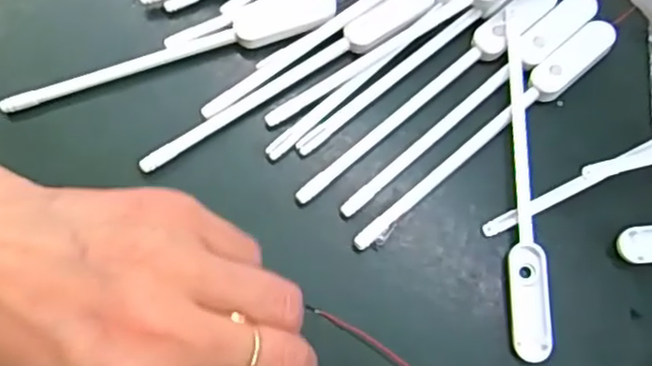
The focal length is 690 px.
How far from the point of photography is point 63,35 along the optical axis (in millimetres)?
303

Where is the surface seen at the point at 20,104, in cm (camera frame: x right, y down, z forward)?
(-12.7, -3.3, 28.9)

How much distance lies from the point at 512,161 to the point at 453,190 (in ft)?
0.093

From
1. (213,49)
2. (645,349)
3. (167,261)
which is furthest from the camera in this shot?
(213,49)

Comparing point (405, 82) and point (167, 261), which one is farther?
point (405, 82)

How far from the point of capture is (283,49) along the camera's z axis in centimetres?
29.8

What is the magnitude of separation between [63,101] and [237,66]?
0.244ft

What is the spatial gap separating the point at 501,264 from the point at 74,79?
19.3cm

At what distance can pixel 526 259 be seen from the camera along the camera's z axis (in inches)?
10.88

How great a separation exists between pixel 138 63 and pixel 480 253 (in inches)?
6.43

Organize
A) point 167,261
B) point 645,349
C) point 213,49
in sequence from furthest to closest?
point 213,49, point 645,349, point 167,261

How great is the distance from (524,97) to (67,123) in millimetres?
194

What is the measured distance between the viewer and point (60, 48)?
0.985ft

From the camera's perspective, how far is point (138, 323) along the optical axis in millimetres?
193

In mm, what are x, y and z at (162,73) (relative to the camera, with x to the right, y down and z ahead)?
(-70, -47, 298)

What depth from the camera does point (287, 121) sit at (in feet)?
0.956

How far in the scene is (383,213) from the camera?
279 mm

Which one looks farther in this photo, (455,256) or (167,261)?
(455,256)

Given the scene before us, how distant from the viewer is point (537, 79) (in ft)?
0.967

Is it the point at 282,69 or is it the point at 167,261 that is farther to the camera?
the point at 282,69

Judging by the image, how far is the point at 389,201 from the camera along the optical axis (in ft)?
0.930

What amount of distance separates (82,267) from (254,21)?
0.141 metres

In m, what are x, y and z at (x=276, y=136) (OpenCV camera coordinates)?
(-0.021, -0.020, 0.291)
